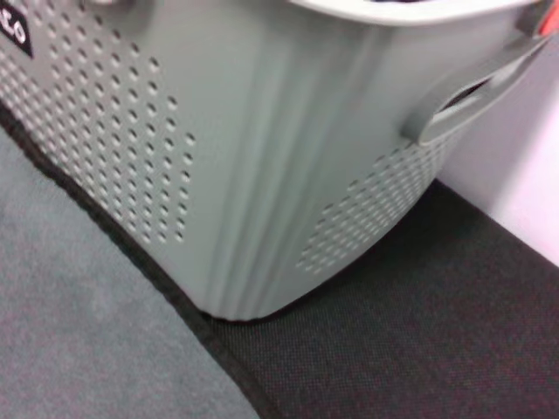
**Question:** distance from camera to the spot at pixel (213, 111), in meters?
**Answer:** The camera is 0.198m from the spot at pixel (213, 111).

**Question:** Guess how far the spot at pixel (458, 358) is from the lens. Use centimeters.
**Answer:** It's roughly 31.5cm from the lens.

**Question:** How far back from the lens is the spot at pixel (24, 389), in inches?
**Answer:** The depth is 10.1in.

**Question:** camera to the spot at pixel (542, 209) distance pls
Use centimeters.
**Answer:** It's 38.5cm away.

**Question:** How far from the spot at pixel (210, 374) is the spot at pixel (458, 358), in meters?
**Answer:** approx 0.147m

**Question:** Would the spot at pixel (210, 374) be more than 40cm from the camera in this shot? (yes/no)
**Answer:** No.

